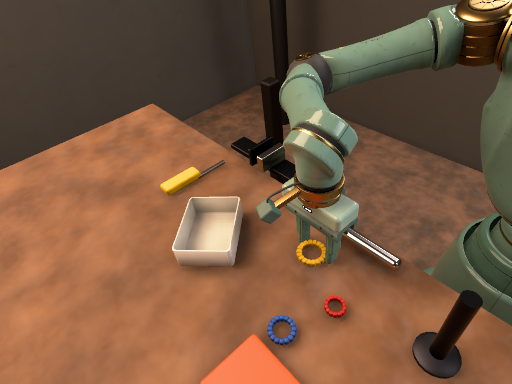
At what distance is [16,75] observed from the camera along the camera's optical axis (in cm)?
184.6

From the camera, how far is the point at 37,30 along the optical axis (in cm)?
181.7

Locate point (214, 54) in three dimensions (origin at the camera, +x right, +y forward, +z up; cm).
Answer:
(-33.2, 261.7, 109.9)

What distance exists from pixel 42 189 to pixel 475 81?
1.925 metres

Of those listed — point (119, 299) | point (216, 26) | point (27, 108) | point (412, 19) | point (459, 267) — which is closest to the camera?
point (119, 299)

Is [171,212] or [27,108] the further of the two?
[27,108]

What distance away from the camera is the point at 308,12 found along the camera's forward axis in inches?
86.95

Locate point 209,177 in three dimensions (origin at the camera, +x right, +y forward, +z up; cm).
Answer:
(-10.6, 74.6, 3.3)

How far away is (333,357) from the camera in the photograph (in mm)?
434

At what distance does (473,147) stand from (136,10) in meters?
2.201

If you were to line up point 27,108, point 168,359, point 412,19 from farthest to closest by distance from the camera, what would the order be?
1. point 27,108
2. point 412,19
3. point 168,359

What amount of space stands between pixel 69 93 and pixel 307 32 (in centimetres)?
163.3

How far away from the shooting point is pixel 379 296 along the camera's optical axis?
0.489 meters

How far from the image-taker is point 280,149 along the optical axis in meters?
0.713

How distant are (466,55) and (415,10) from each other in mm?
1391

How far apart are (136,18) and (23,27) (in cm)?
64.1

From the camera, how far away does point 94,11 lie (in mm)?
1952

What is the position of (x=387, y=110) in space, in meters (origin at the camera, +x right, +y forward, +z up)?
(0.857, 2.134, 0.531)

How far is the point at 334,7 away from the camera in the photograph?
6.704ft

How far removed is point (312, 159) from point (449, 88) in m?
1.767

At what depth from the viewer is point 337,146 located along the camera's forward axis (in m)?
0.388

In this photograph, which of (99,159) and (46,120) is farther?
(46,120)

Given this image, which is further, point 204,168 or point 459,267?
point 459,267
